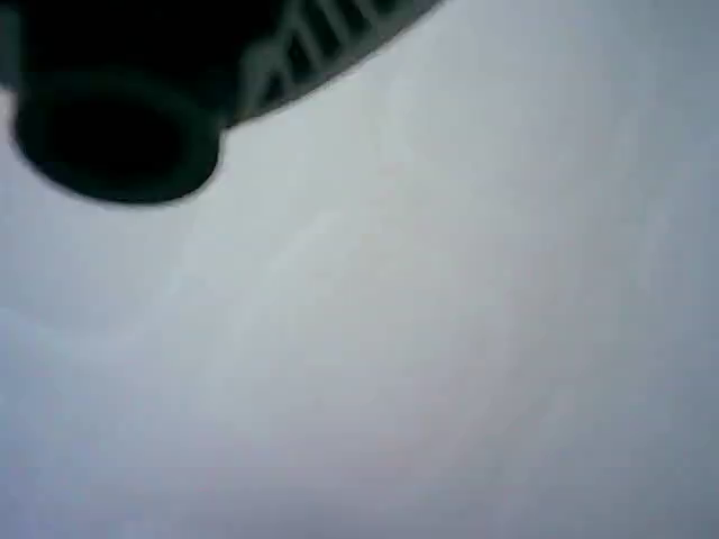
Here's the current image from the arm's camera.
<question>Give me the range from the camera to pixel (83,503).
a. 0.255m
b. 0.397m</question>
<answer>a</answer>
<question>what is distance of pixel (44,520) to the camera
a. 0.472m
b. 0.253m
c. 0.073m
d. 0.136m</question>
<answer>b</answer>
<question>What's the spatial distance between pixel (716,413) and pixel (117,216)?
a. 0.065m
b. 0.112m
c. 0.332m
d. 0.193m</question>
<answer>c</answer>
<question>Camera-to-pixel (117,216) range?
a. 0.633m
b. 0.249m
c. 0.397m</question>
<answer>b</answer>
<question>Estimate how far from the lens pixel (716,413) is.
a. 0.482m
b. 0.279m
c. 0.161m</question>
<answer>b</answer>
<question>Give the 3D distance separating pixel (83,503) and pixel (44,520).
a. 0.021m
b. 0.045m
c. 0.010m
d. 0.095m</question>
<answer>a</answer>
